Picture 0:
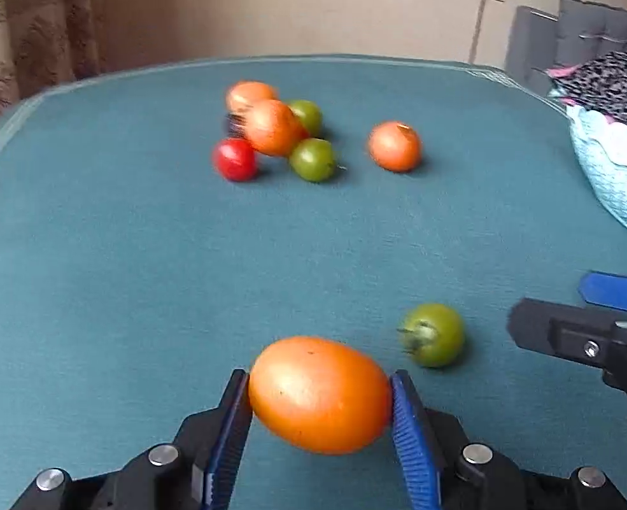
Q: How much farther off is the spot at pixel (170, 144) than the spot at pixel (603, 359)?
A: 0.207 metres
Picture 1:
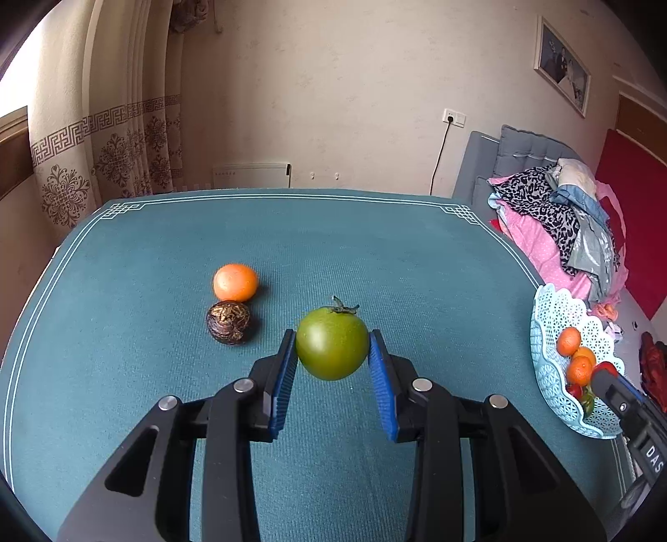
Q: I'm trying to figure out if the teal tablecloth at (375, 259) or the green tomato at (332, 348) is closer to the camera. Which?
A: the green tomato
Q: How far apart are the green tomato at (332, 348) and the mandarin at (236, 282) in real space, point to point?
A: 0.138 metres
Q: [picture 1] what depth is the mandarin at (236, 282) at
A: 0.213 metres
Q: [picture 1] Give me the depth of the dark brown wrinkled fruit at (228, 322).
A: 0.191 metres
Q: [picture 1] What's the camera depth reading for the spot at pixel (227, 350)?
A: 0.194 metres
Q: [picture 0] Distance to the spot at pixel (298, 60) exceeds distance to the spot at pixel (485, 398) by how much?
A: 0.354 metres
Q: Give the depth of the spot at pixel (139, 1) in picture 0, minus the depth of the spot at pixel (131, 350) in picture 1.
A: 0.924 metres
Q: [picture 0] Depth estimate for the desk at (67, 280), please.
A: 0.183 metres
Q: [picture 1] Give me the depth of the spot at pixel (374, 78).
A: 1.034 metres
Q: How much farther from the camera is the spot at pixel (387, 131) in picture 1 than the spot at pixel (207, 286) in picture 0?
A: 1.060 metres
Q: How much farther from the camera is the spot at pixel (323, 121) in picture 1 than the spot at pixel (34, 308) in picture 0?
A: 0.990 metres
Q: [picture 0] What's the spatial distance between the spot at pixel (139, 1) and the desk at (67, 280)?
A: 1.391 metres
